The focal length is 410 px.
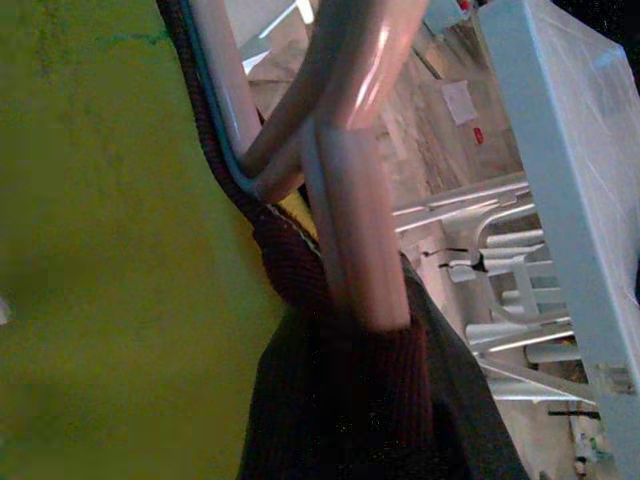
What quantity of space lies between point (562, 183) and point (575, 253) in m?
0.073

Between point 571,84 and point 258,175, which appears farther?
point 571,84

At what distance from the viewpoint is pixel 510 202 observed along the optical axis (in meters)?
0.834

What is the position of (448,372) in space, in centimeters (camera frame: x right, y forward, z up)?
(2.0, 6.2, -2.1)

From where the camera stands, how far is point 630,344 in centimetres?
40.8

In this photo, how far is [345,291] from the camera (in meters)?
0.061

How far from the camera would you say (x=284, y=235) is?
70 mm

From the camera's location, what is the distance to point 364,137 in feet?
0.189

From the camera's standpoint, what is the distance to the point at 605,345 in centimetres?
41.2

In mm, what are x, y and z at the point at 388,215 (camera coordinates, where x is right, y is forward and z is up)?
(10, 58, 3)

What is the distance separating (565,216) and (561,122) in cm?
9.4

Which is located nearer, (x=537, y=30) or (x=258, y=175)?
(x=258, y=175)

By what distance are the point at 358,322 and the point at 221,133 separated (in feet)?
0.158

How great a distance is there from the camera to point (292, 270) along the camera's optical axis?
0.223ft

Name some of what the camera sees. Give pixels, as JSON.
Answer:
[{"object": "pink hanger", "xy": [350, 150]}]

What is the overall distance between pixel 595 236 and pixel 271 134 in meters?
0.439

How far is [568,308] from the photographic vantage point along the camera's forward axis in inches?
16.71

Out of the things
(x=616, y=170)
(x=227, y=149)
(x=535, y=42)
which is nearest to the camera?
(x=227, y=149)
